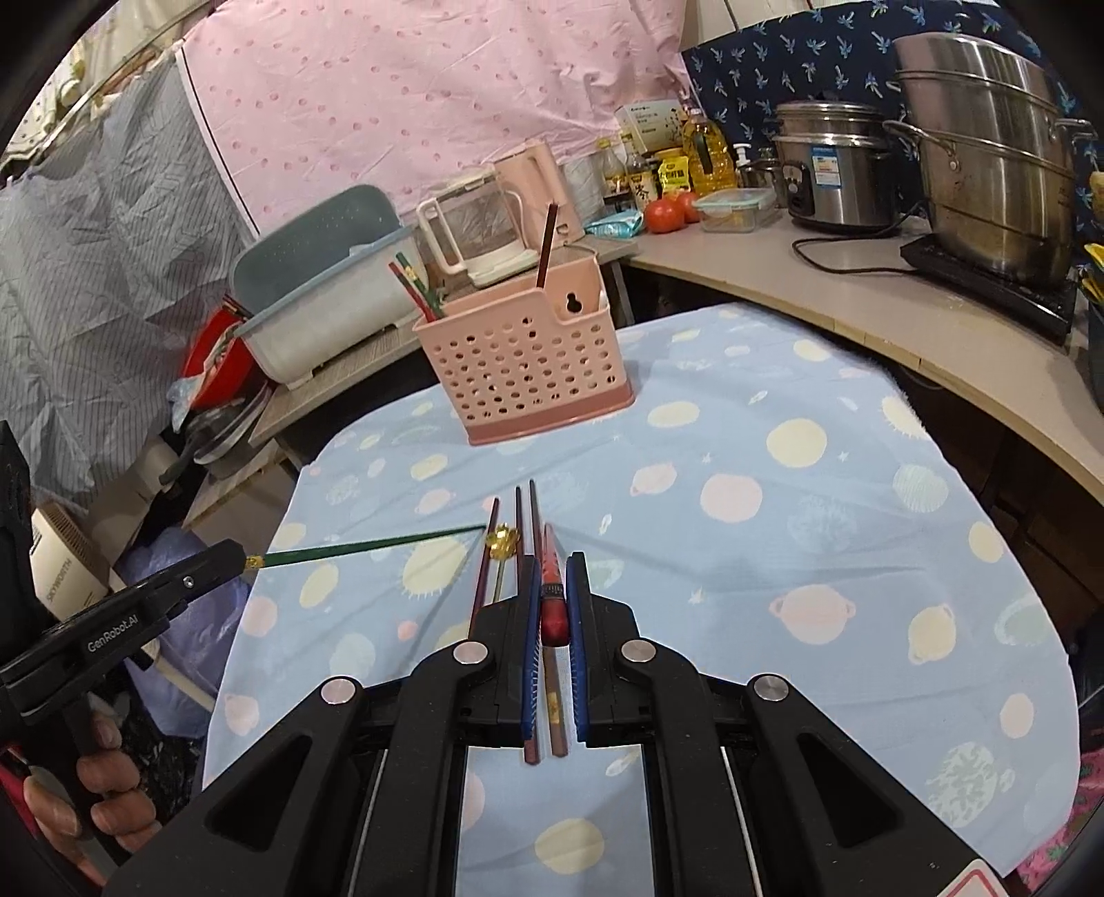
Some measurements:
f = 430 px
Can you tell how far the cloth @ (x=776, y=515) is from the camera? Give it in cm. approx. 26.6cm
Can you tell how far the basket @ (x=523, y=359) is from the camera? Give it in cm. approx. 39.4cm
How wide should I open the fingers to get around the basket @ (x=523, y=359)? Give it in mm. approx. 178mm
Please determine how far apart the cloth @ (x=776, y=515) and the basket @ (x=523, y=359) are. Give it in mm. approx. 259mm
